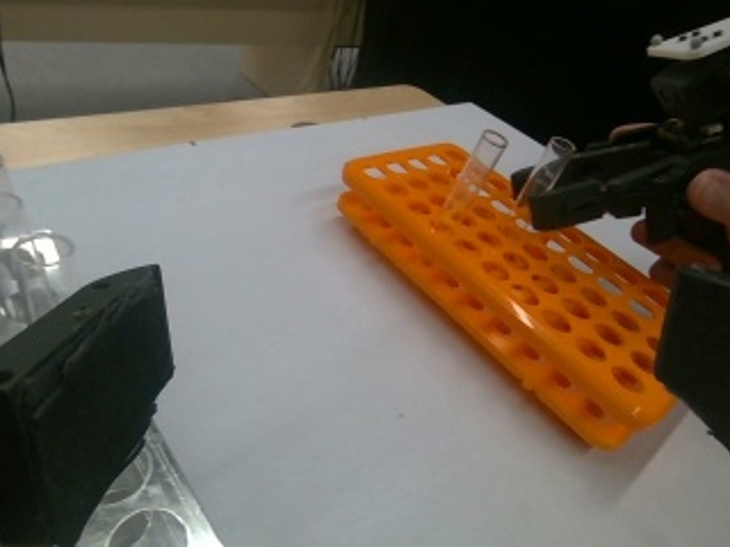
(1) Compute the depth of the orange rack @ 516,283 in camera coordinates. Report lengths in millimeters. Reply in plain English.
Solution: I'd estimate 290 mm.
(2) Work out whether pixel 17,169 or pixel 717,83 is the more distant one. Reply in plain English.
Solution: Looks like pixel 17,169.
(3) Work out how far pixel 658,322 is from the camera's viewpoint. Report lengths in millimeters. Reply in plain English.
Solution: That's 294 mm.
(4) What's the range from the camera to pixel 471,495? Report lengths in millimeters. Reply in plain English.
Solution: I'd say 235 mm.
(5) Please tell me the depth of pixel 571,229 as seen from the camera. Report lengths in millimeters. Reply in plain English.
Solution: Its depth is about 356 mm.
